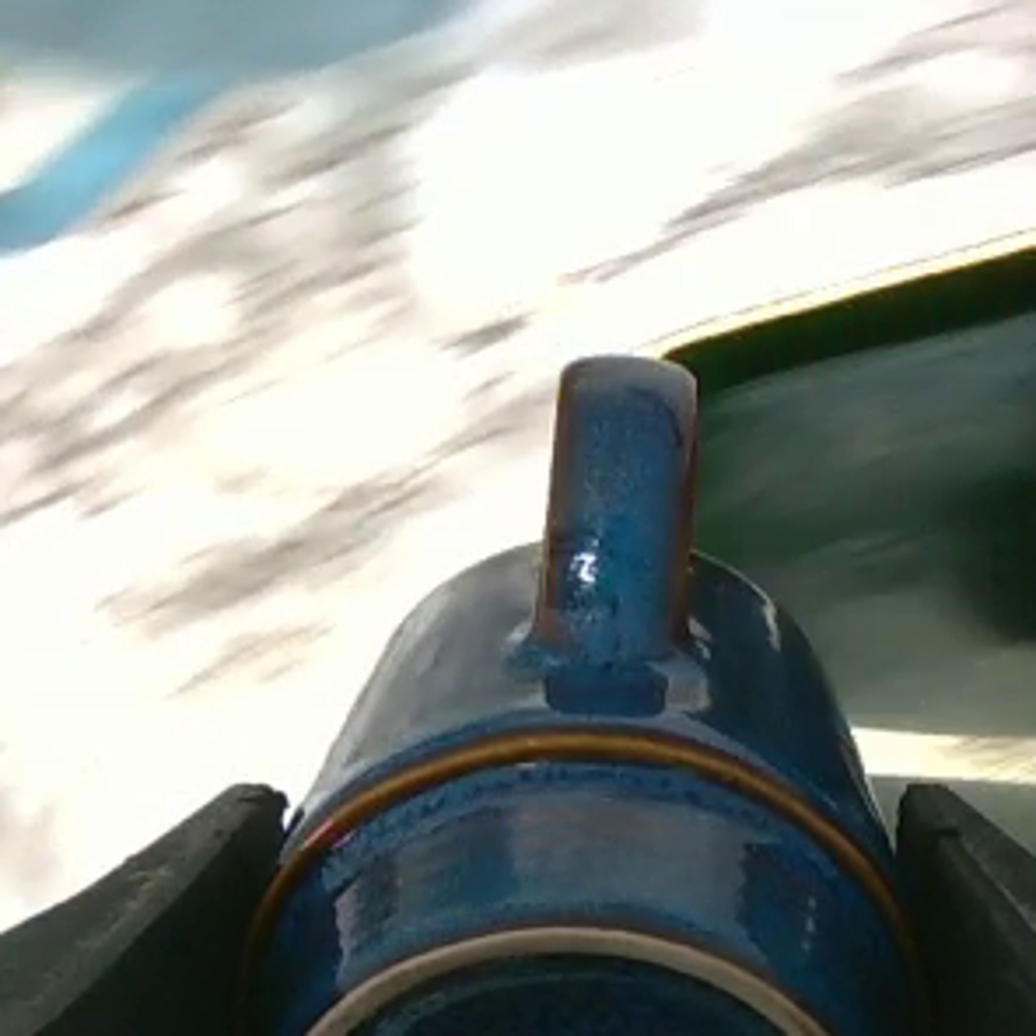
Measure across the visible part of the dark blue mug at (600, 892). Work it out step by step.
Physical size ≈ 5.4 cm
Edges: (262, 915), (895, 873)
Apparent size = √((895 − 262)² + (915 − 873)²) = 634 px
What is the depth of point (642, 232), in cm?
25.8
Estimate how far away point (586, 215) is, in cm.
26.3
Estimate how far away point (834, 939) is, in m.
0.108
